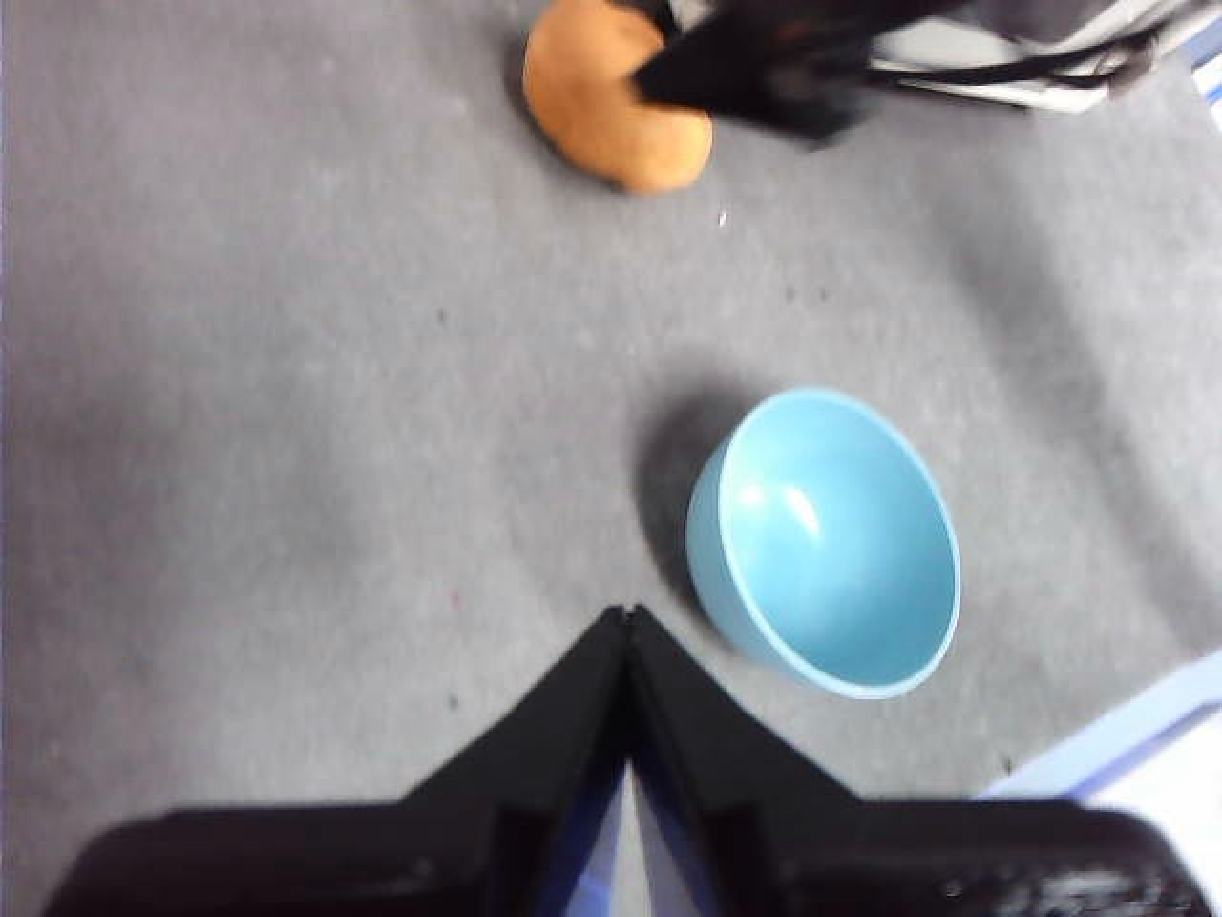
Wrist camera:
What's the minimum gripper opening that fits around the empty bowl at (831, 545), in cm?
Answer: 11.6
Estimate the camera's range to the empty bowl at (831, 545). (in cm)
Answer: 38.4
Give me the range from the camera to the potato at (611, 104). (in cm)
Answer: 37.1
